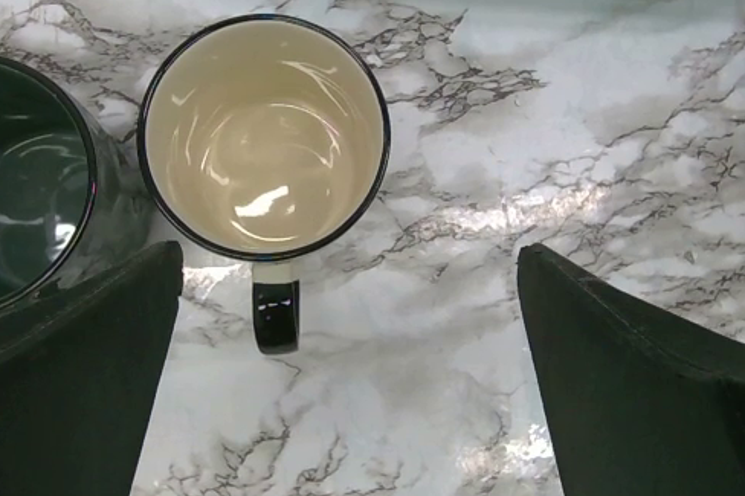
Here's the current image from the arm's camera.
If I flick the mug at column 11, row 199 sideways toward whichever left-or-right border of the image is farthest, does it go left or right? right
Assuming grippers parked at each side edge of the image and the closer one picks things up, will the right gripper pick up the mug? no
In the camera image, which side of the black-rimmed cream cup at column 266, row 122, left or right, is the one nearer the gripper? right
